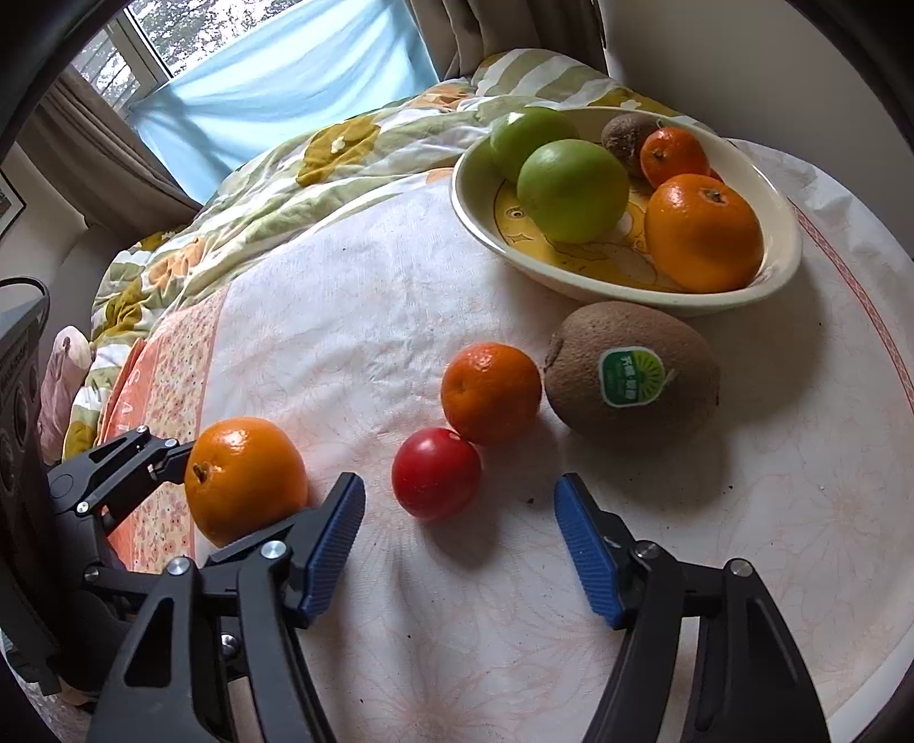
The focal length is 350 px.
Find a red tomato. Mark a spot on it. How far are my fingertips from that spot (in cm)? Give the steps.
Where the fingertips would meet: pixel (460, 486), depth ≈ 12.9 cm
Red tomato: pixel (436, 473), depth ≈ 11.2 cm
Ahead = object depth - fingertip depth = 11.2 - 12.9 = -1.7 cm
Right of the fingertips ≈ -0.8 cm
Down from the fingertips ≈ -0.9 cm
Total distance = √(ahead² + right² + down²) = √((-1.7)² + (-0.8)² + (-0.9)²) = 2.1 cm
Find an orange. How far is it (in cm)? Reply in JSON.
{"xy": [245, 480], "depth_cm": 11.1}
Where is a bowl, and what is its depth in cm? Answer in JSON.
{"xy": [617, 262], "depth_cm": 15.1}
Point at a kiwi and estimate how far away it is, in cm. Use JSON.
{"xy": [629, 378], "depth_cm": 9.6}
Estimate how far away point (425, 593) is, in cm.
11.7
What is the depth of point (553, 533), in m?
0.12
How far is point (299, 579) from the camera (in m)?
0.07
